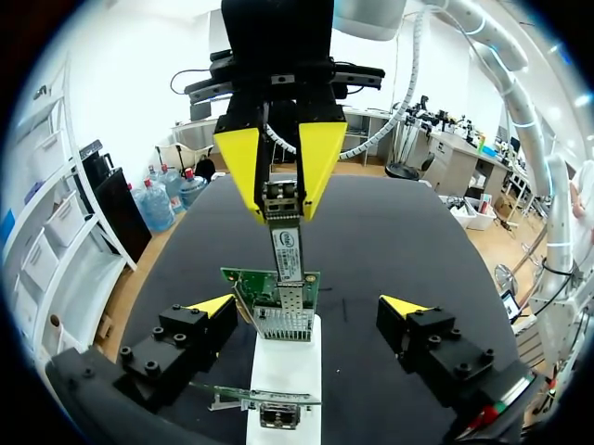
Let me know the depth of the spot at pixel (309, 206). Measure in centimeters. 10.2 cm
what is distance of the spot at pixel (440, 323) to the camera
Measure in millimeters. 60 mm
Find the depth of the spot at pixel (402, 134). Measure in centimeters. 202.6 cm
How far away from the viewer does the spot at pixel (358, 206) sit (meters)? 0.436 m
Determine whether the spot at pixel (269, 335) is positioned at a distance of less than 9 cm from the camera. nope
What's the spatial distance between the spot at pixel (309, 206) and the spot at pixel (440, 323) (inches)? 3.4 in
